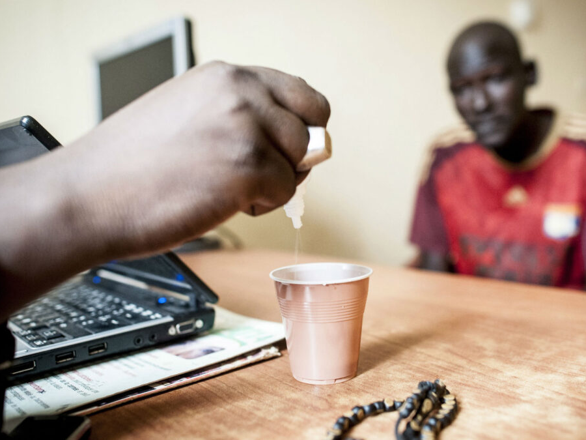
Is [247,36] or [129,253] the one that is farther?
[247,36]

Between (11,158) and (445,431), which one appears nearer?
(445,431)

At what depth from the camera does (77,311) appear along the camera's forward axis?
0.66 m

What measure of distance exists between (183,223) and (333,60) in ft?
4.25

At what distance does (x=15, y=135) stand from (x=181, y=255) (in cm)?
85

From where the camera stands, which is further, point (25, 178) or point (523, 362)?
point (523, 362)

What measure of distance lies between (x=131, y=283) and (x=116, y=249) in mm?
497

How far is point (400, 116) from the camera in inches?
76.5

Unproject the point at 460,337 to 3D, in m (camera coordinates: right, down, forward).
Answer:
(0.22, 0.15, 0.61)

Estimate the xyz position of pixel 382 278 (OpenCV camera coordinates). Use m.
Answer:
(0.19, 0.12, 1.00)

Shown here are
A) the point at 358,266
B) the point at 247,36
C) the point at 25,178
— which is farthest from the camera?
the point at 247,36

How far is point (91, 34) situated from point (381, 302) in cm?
108

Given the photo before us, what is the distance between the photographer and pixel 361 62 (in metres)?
1.70

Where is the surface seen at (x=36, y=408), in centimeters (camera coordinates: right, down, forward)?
(-23, 17, 44)

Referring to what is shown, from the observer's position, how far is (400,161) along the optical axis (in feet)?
6.48

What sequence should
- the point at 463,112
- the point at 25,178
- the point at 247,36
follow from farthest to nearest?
the point at 463,112 → the point at 247,36 → the point at 25,178

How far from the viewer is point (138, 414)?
0.43 metres

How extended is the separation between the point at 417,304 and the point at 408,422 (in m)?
0.43

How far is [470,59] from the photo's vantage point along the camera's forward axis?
156cm

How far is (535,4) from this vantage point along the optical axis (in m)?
2.55

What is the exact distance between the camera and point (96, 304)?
2.26 feet

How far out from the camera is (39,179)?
318 mm

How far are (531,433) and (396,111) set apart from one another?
1.69m
